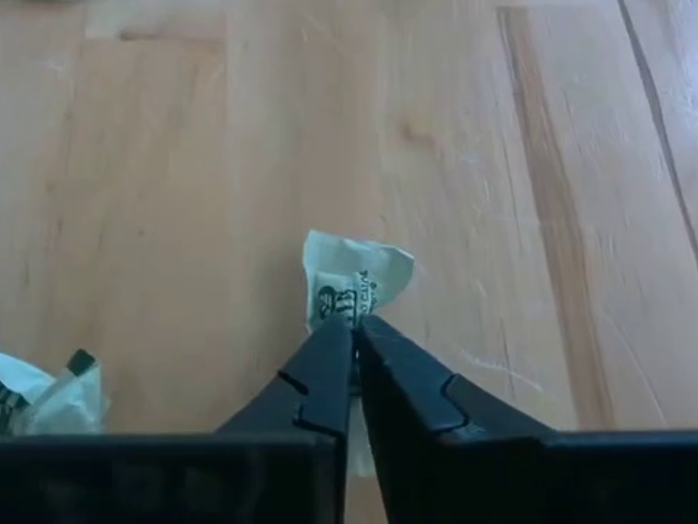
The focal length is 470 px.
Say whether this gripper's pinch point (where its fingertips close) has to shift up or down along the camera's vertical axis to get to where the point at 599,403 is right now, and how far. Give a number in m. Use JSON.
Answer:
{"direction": "down", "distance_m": 0.018}

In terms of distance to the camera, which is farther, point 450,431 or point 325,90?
point 325,90

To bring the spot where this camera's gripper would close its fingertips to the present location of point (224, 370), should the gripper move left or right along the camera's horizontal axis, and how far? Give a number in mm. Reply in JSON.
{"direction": "left", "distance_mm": 34}

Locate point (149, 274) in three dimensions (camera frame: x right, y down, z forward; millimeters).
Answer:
(-52, 3, 120)

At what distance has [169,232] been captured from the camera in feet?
0.405

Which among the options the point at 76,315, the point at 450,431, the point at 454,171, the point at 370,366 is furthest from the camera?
the point at 454,171

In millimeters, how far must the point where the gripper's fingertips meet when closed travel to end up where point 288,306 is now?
23

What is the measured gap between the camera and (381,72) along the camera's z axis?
5.76 inches

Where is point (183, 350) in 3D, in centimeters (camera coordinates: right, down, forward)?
(-4.1, 2.2, 11.5)

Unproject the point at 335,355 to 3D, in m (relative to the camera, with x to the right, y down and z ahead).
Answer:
(-0.003, 0.016, 0.083)

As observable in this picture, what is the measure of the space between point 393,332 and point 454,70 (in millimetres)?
94

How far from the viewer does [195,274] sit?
0.121 m

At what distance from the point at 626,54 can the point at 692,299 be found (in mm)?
81

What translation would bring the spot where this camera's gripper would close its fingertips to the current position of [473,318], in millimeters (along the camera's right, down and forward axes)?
(29, -3, 17)

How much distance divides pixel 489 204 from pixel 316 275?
56 mm

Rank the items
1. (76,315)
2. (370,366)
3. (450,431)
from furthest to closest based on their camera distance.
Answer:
(76,315)
(370,366)
(450,431)

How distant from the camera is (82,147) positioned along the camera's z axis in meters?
0.128

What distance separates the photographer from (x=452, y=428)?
6.1cm

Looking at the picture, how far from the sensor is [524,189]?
140mm

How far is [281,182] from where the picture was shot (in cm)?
13.2

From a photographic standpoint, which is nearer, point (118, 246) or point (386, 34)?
point (118, 246)

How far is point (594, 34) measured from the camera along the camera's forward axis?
16.0cm

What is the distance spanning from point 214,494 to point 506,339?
0.104 meters

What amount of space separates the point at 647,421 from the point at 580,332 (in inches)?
1.03

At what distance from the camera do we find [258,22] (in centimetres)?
14.7

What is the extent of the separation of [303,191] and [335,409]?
7.9 cm

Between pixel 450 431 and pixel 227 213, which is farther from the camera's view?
pixel 227 213
